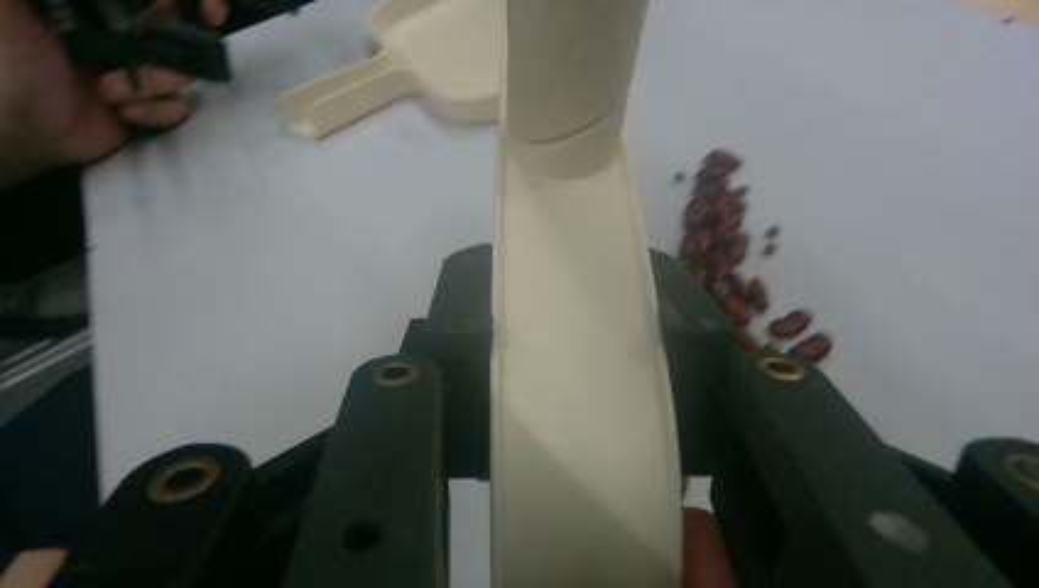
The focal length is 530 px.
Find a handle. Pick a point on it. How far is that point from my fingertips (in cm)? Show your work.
Where the fingertips would meet: pixel (560, 324), depth ≈ 11.2 cm
Handle: pixel (322, 104), depth ≈ 31.8 cm
Ahead = object depth − fingertip depth = 31.8 − 11.2 = 20.6 cm
Right of the fingertips ≈ -12.7 cm
Down from the fingertips ≈ -12.0 cm
Distance = √(ahead² + right² + down²) = √(20.6² + (-12.7)² + (-12.0)²) = 27.0 cm
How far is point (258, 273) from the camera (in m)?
0.269
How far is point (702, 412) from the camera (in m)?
0.080
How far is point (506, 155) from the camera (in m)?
0.106
